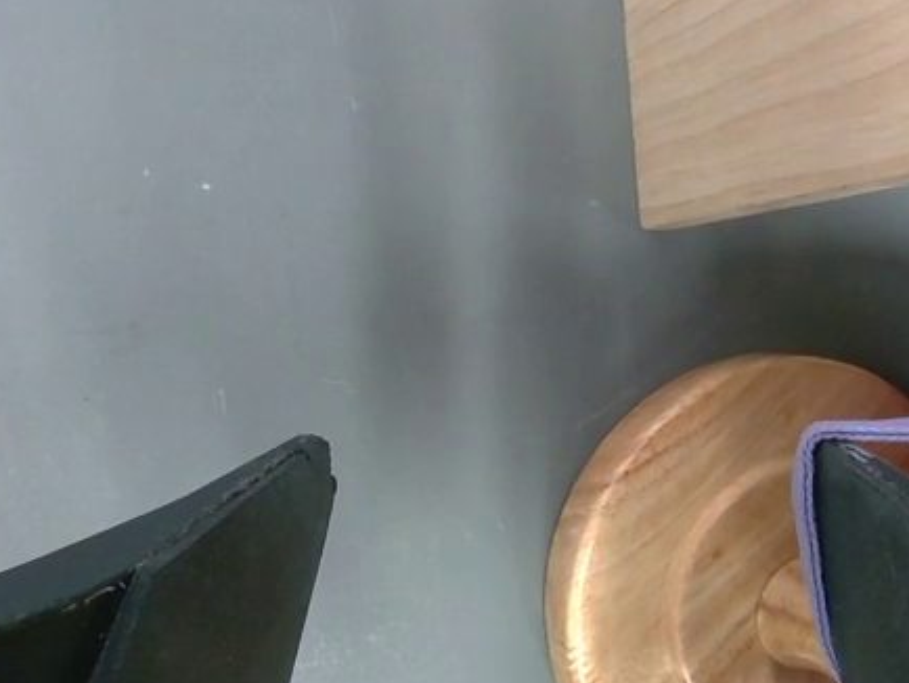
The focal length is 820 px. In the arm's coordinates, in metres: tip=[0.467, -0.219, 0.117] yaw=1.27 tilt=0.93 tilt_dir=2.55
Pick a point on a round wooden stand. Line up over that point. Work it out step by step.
Round wooden stand: pixel (692, 671)
Going straight down, the gripper lands at: (450, 416)
Offset right in the image ≈ 0.070 m
Offset up in the image ≈ -0.078 m
Image right, in the arm's axes = (cos(yaw), sin(yaw)) = (cos(1.27), sin(1.27)) = (0.296, 0.955)
Image up, in the arm's axes = (-sin(yaw), cos(yaw)) = (-0.955, 0.296)
Move = offset right × image right + offset up × image up = 0.070 × (0.296, 0.955) + (-0.078) × (-0.955, 0.296) = (0.095, 0.044) m
Goal = tip + move = (0.467, -0.219) + (0.095, 0.044) = (0.562, -0.175) m
Length of the move = √(0.095² + 0.044²) = 0.105 m
Lined up before moving (within 0.02 m)? 0.105 ≥ 0.02, so no
